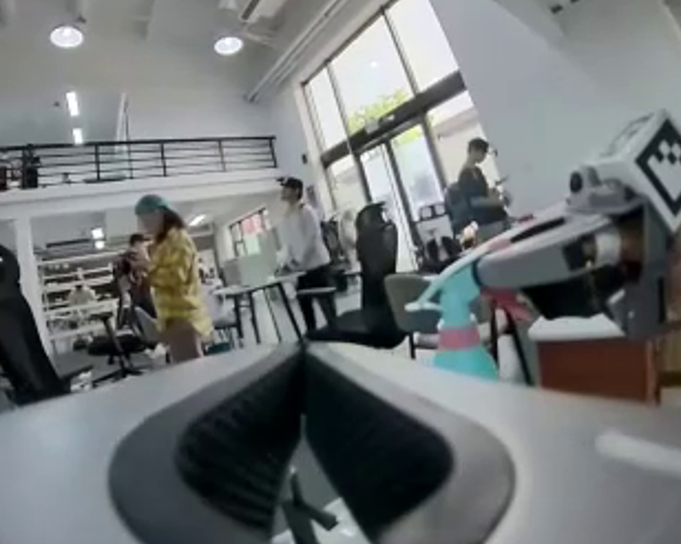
Query: Would you say the point at (76, 166) is behind the point at (465, 346), depth-wise, from the camera's view? (yes/no)
Result: yes
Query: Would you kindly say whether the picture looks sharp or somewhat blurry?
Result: Somewhat blurry
Query: The point at (465, 127) or the point at (553, 16): which one is nearer the camera?
Result: The point at (553, 16) is the nearer one.
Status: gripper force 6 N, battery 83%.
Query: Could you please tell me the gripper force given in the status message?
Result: The gripper force is 6 N.
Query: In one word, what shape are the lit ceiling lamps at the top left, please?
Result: Round
Query: Check whether the point at (438, 197) lies at a greater depth than the spot at (463, 335). (yes/no)
Result: yes
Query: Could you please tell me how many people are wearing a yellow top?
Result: One person
